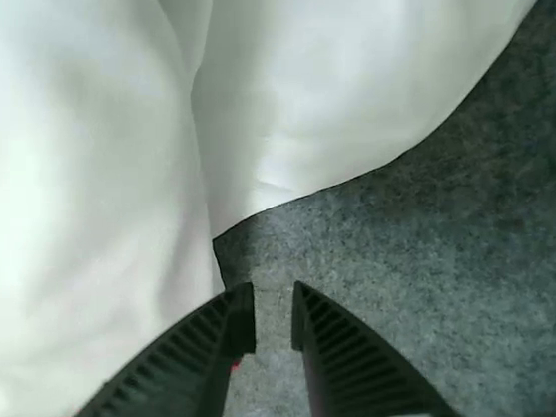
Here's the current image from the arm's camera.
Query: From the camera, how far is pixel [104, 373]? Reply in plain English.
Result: From the lens, pixel [104, 373] is about 0.14 m away.
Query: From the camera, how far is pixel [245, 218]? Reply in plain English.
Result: From the lens, pixel [245, 218] is about 0.17 m away.
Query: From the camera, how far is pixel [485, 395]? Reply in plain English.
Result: From the lens, pixel [485, 395] is about 0.16 m away.
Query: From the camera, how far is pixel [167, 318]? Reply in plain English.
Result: From the lens, pixel [167, 318] is about 0.14 m away.
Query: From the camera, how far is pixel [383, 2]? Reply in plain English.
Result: From the lens, pixel [383, 2] is about 0.14 m away.
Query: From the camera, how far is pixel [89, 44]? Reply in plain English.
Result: From the lens, pixel [89, 44] is about 0.09 m away.
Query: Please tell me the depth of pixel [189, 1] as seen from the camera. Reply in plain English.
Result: The distance from the camera to pixel [189, 1] is 0.12 m.
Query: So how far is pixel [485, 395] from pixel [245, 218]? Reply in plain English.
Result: The distance from pixel [485, 395] to pixel [245, 218] is 0.11 m.
